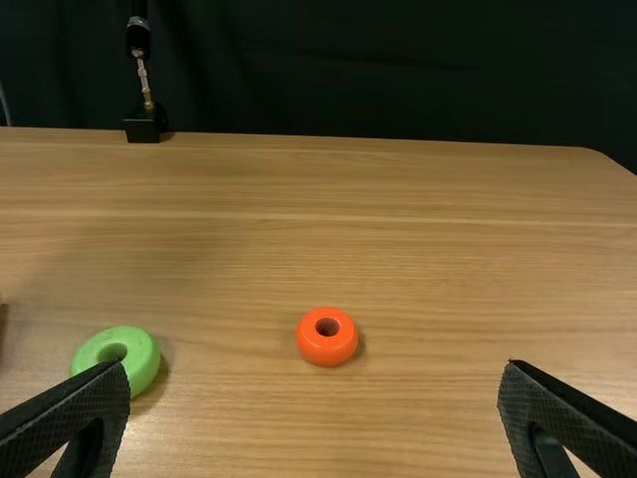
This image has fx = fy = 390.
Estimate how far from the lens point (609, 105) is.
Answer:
about 64.9 cm
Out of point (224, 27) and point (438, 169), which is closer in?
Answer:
point (438, 169)
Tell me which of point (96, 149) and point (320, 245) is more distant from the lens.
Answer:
point (96, 149)
